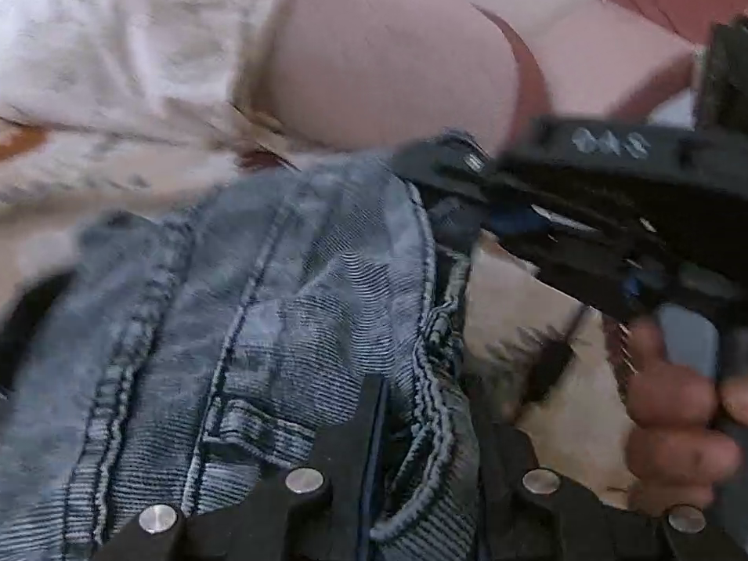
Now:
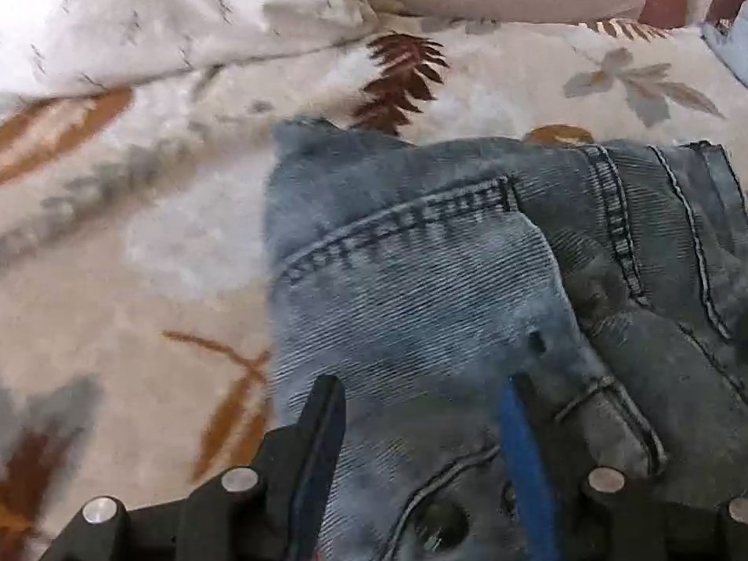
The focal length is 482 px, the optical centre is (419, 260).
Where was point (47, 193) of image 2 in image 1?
out of view
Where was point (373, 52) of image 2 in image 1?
[237, 159]
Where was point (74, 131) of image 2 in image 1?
out of view
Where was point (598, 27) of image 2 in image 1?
hidden
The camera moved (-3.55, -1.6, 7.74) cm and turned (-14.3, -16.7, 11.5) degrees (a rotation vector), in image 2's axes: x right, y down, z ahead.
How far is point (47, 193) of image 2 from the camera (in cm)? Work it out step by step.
Same point in image 1: out of view, so can't triangulate
Depth by eye ≈ 21.6 cm
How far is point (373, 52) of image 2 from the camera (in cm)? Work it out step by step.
Same point in image 1: (237, 159)
Lens distortion: too large to triangulate
Depth by eye ≈ 34.1 cm
